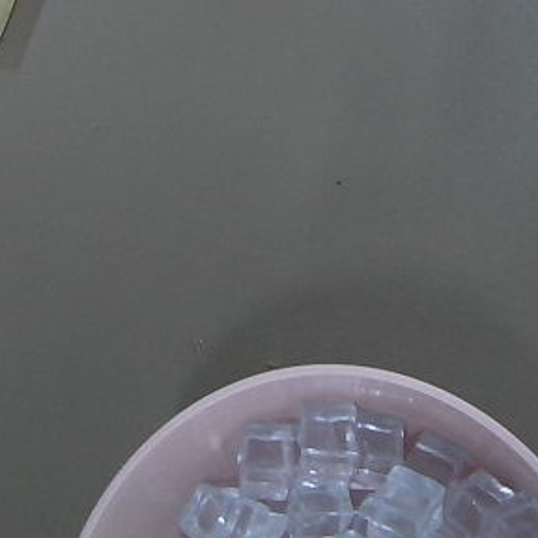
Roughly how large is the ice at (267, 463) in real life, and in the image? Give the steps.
Physical size ≈ 2.9 cm
Endpoints: (267, 424), (267, 499)
Size in the image = 499 − 424 = 75 px
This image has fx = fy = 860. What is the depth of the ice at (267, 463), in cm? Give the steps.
Depth = focal length × physical size / size in the image = 860 × 2.9 / 75 = 33.3 cm
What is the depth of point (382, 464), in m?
0.338
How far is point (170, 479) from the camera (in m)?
0.339
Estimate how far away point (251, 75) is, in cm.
47.1
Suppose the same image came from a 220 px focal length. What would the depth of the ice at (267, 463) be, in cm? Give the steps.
Depth = focal length × physical size / size in the image = 220 × 2.9 / 75 = 8.5 cm
